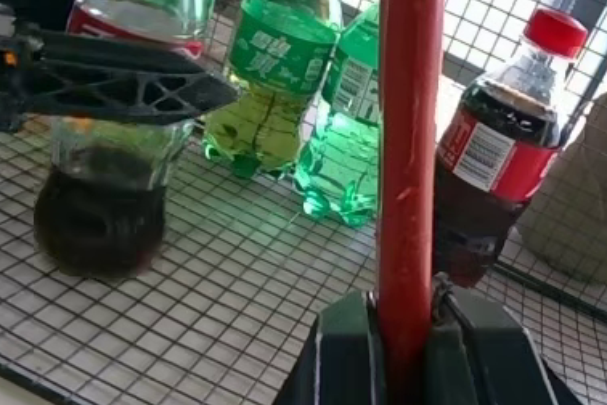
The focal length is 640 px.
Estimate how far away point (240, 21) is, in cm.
35.7
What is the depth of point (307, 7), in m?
0.349
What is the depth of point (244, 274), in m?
0.316
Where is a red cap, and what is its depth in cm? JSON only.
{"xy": [551, 29], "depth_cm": 30.9}
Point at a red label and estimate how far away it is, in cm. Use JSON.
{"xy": [505, 166], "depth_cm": 32.9}
